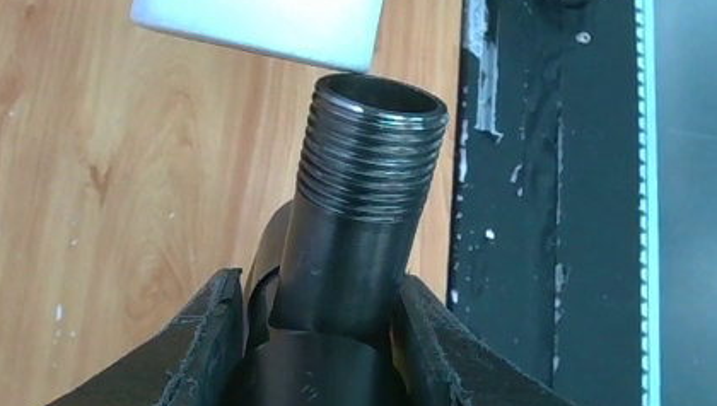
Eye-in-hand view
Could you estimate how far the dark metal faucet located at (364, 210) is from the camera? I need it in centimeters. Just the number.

10.7

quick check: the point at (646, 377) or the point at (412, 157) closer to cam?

point at (412, 157)

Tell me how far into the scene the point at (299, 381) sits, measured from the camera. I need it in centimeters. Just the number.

10.0

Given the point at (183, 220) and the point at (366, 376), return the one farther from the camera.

point at (183, 220)

